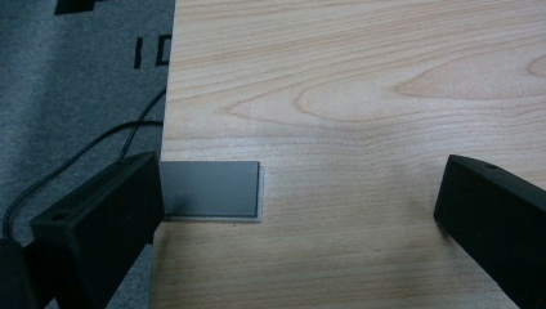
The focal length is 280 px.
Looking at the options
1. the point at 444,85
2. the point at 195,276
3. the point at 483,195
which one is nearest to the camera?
the point at 483,195

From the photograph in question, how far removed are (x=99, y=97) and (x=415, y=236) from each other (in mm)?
1034

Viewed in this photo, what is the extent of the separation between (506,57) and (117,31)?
3.903ft

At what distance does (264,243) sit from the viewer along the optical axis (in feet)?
0.32

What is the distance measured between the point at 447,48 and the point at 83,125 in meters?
1.00

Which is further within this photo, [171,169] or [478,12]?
[478,12]

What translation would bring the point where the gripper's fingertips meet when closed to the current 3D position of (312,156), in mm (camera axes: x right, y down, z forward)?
(6, -7, -5)

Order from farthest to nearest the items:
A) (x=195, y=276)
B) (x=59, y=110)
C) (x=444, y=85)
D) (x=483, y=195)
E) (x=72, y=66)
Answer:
(x=72, y=66)
(x=59, y=110)
(x=444, y=85)
(x=195, y=276)
(x=483, y=195)

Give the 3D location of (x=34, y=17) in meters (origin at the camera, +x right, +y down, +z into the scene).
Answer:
(-0.928, -0.534, 1.080)

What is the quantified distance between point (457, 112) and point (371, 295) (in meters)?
0.08

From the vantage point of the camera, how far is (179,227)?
102mm

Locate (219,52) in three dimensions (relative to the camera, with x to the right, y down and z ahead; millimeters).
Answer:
(-26, -49, 134)

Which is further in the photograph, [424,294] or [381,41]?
[381,41]

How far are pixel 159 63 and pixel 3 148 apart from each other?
21.04 inches

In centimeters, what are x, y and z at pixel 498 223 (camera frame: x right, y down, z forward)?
(5.3, 1.6, 6.5)

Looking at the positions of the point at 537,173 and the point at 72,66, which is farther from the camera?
the point at 72,66

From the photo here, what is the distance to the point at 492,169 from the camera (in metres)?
0.07

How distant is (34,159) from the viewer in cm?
82.6

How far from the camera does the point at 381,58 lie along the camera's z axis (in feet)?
0.41

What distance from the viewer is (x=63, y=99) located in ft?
2.98

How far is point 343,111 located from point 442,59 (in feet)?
0.17

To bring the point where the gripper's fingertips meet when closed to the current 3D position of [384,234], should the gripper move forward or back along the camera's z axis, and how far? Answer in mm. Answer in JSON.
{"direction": "back", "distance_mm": 18}

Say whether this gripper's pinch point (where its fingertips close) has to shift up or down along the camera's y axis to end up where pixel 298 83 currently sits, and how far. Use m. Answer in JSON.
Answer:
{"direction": "up", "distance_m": 0.039}

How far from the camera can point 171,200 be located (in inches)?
4.09

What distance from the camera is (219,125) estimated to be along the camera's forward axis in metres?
0.12

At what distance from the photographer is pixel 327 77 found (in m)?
0.12

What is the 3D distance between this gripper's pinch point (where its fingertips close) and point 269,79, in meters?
0.04
